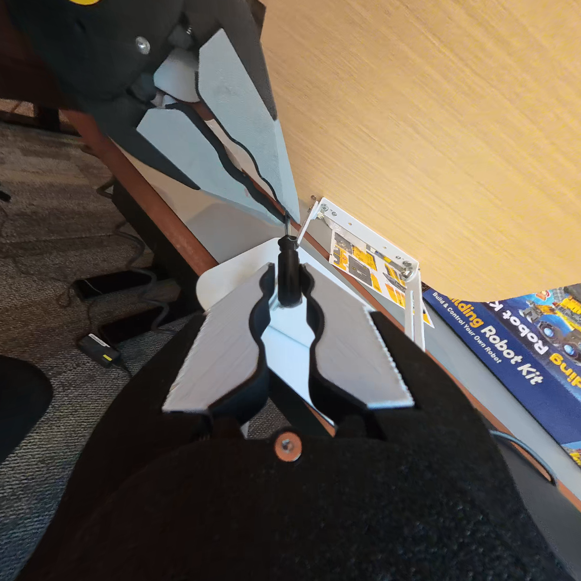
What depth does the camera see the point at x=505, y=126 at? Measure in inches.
6.3 in
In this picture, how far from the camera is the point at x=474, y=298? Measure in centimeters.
30.2 cm
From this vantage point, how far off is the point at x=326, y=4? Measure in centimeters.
14.7 cm
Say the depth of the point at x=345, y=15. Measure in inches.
5.8 in
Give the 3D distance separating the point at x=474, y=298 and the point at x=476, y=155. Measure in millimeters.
188 mm
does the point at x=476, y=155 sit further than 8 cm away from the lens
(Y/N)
Y
